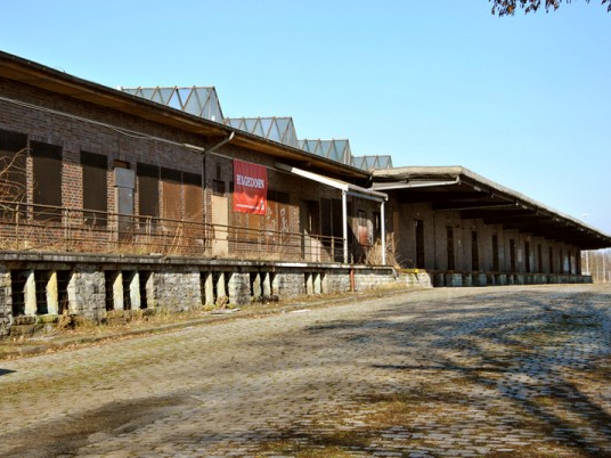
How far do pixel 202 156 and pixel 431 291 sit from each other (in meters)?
10.6

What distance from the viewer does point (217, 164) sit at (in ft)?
78.3

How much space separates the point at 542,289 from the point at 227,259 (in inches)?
491

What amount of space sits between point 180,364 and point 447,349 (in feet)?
13.0

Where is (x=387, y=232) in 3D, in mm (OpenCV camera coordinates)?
(3739, 183, 34479)

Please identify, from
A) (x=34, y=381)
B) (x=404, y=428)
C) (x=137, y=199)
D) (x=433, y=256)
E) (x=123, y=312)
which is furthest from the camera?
(x=433, y=256)

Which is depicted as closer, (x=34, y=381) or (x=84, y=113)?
(x=34, y=381)

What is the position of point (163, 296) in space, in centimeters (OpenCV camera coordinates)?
(-340, 163, 1796)

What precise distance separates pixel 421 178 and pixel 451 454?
27.4m

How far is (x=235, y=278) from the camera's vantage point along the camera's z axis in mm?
21074

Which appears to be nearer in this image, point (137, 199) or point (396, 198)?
point (137, 199)

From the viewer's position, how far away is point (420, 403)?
7207 millimetres

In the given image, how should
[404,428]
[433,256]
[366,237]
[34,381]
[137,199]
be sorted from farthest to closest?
[433,256] > [366,237] > [137,199] > [34,381] > [404,428]

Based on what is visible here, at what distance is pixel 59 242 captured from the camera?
17.0 metres

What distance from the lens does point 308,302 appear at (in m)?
22.7

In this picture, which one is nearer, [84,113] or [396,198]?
[84,113]

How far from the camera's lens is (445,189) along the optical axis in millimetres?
34288

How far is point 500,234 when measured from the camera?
51646mm

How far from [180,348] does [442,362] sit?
506 centimetres

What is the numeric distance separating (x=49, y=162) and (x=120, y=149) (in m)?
2.65

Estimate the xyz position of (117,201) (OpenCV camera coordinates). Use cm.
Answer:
(-483, -72, 1928)

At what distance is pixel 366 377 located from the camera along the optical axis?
349 inches

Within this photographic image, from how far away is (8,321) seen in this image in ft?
44.5
